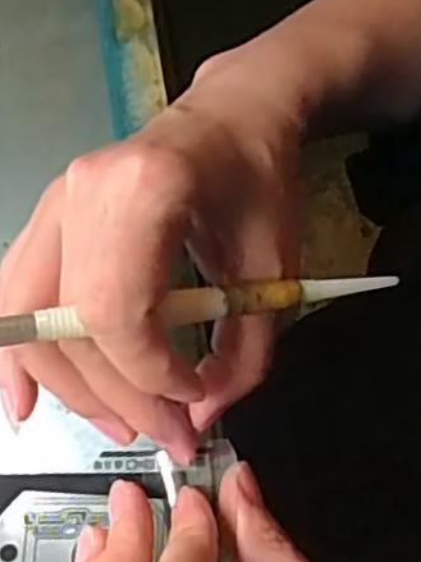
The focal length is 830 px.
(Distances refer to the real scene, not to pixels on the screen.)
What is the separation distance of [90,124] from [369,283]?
31.4 centimetres

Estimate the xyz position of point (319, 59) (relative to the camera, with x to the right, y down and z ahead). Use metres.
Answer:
(0.039, -0.079, 0.295)

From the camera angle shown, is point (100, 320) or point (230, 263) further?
point (230, 263)

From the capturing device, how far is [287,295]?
249mm

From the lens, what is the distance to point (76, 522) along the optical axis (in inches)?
10.42

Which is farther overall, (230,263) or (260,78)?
(260,78)

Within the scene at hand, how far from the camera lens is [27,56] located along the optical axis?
553mm

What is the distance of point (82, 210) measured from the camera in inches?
9.42

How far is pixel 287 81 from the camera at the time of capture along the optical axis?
288 mm

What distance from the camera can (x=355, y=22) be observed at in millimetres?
310

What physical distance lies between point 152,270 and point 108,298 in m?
0.014

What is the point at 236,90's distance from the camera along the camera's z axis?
0.285 m

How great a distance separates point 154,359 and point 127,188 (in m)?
0.046

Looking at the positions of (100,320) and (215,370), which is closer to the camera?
(100,320)

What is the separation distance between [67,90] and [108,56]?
0.209 metres

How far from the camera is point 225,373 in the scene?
253 millimetres

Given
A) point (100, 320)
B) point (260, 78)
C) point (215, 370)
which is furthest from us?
point (260, 78)

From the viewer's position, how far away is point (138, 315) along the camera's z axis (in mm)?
216

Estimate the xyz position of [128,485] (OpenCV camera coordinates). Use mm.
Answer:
(-25, 63, 258)

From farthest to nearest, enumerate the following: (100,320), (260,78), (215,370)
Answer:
(260,78)
(215,370)
(100,320)

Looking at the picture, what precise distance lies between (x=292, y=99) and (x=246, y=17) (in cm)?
150.2

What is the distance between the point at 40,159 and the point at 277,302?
1.038 ft

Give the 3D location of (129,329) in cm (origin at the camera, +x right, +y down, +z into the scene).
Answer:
(-2.1, 1.3, 21.7)
